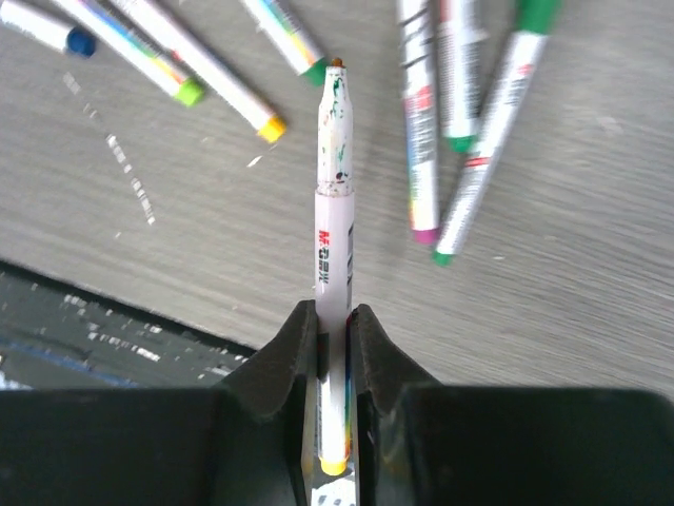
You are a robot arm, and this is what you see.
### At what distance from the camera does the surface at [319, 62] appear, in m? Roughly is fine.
Around 0.18 m.

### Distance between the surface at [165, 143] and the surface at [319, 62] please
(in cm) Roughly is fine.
Somewhere around 9 cm.

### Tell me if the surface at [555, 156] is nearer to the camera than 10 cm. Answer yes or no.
No.

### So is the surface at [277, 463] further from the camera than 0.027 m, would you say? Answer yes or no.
Yes.

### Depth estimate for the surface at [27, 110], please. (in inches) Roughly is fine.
It's about 9 in away.

